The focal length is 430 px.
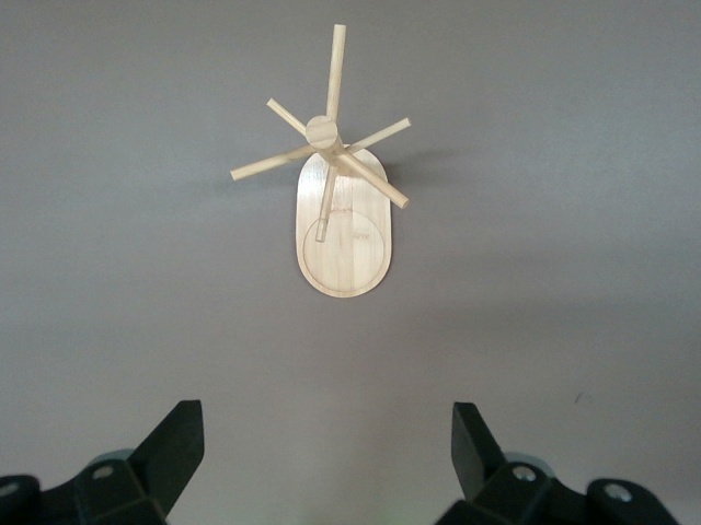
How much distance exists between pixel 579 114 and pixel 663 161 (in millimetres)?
137

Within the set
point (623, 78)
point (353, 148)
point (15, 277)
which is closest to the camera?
point (353, 148)

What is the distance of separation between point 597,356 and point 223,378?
1.867 ft

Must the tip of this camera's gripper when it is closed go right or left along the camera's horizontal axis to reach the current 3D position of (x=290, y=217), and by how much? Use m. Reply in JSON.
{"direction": "left", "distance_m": 0.082}

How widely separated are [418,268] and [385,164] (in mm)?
158

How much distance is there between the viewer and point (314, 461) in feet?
2.191

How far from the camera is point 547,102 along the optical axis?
0.589 meters

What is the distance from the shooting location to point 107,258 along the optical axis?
0.633m

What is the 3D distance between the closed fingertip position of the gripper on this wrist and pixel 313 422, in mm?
529

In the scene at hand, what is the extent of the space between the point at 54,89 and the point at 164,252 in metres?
0.277

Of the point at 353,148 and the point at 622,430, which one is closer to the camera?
the point at 353,148

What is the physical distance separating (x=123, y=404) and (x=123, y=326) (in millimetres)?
127

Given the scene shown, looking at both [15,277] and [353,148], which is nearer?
[353,148]

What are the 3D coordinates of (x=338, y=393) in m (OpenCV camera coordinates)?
(-0.023, 0.194, 0.652)

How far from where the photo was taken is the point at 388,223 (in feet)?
1.984

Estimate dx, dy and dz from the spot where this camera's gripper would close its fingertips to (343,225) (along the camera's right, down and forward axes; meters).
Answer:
(-0.005, -0.121, 0.444)

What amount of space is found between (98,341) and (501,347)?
617 mm

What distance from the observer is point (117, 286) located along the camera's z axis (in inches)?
25.13

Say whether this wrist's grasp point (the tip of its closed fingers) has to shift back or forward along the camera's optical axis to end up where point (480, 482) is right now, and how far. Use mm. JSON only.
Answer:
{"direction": "back", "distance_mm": 47}

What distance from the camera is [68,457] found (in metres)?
0.678

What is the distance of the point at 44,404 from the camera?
667 mm

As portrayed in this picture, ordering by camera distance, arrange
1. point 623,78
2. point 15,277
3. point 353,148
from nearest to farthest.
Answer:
point 353,148
point 623,78
point 15,277

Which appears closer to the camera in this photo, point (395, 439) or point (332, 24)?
point (332, 24)

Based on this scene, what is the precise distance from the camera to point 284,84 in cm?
59.5

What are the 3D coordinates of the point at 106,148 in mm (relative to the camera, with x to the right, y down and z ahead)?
(-359, -173, 612)

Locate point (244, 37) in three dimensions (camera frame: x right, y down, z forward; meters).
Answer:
(-0.152, -0.321, 0.588)

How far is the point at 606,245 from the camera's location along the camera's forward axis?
612mm
